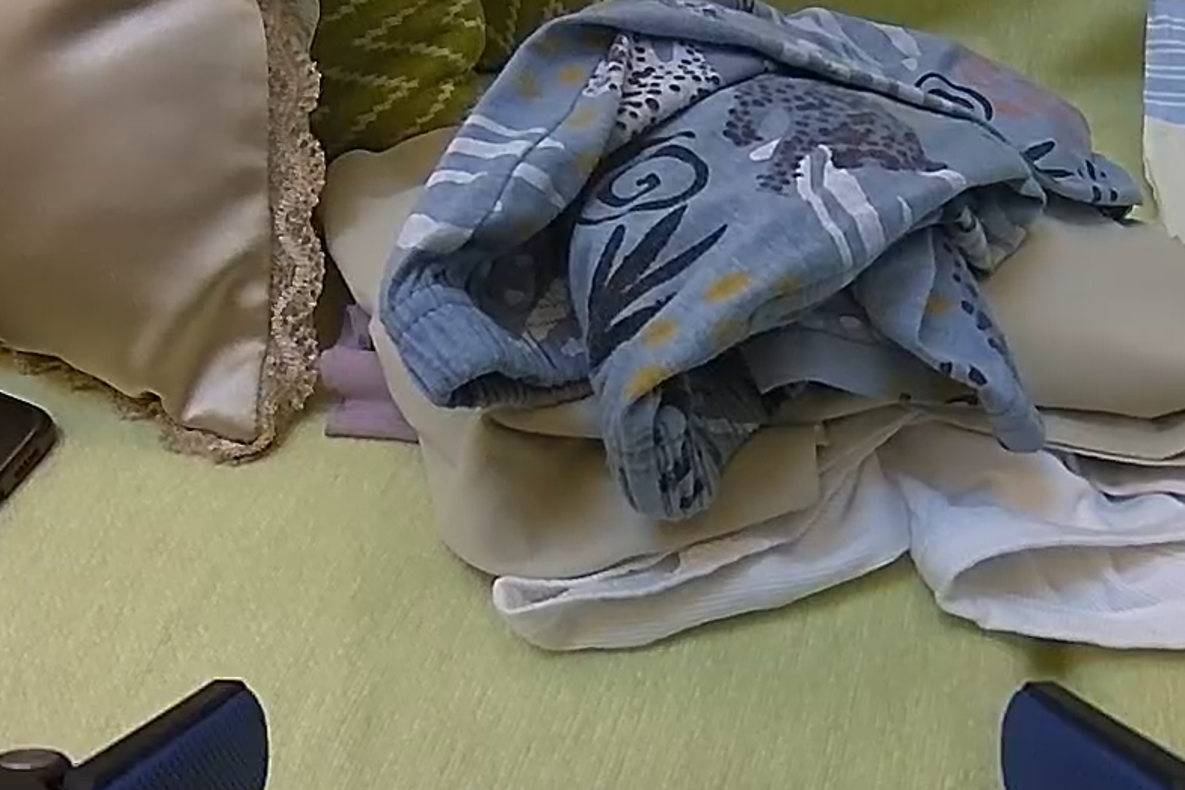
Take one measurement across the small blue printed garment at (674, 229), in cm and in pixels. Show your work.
Actual size ≈ 15.2 cm
Edge pixels: (450, 141), (1012, 362)
Size in pixels = √((1012 - 450)² + (362 - 141)²) = 604 px
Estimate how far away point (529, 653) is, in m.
0.275
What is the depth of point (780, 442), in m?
0.280
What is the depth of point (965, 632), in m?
0.284
